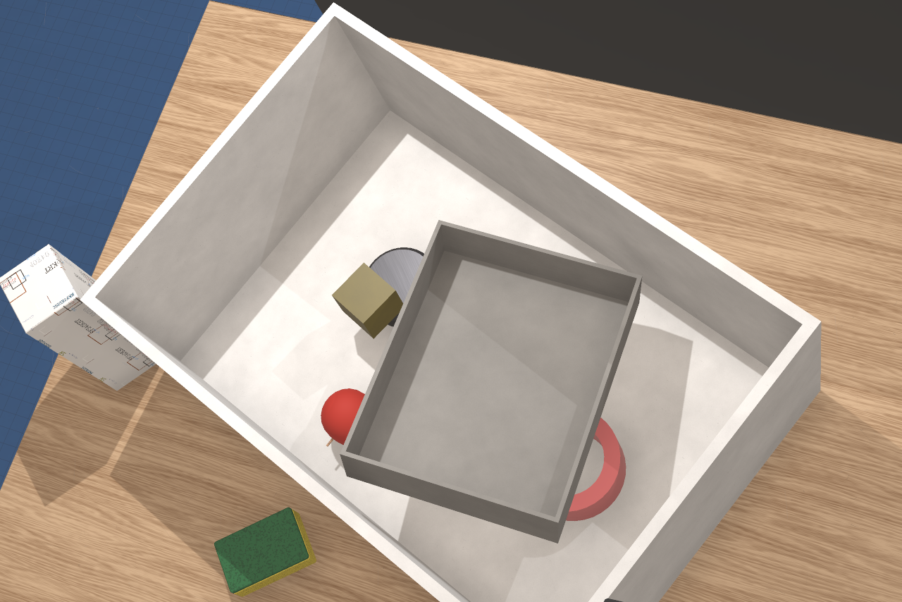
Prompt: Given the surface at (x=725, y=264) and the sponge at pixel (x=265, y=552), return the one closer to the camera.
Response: surface at (x=725, y=264)

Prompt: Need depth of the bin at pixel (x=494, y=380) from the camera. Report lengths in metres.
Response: 1.49

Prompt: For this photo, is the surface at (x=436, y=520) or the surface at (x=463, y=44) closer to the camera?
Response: surface at (x=436, y=520)

